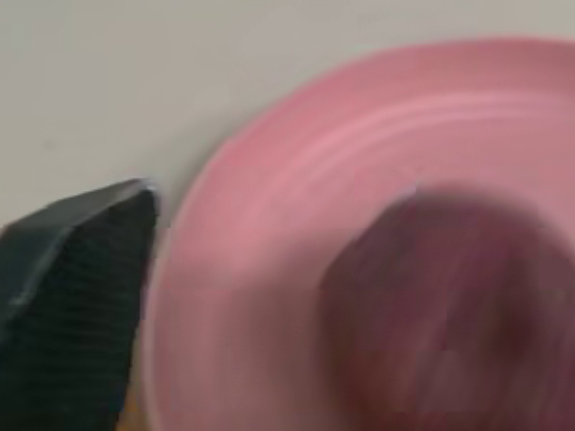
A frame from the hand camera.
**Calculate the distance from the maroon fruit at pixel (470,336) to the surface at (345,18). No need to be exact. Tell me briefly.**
Straight line: 18 centimetres.

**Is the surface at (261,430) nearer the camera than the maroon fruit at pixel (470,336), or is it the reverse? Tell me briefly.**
Closer: the maroon fruit at pixel (470,336)

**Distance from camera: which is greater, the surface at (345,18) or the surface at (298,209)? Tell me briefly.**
I think the surface at (345,18).

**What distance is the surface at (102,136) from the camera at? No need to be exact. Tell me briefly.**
About 25 centimetres from the camera.

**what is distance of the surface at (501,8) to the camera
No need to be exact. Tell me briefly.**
29 centimetres, roughly.

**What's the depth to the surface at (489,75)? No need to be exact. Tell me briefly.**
Around 24 centimetres.

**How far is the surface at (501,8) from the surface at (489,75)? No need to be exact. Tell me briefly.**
About 7 centimetres, straight-line.

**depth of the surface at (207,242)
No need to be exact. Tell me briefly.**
I'd say 20 centimetres.

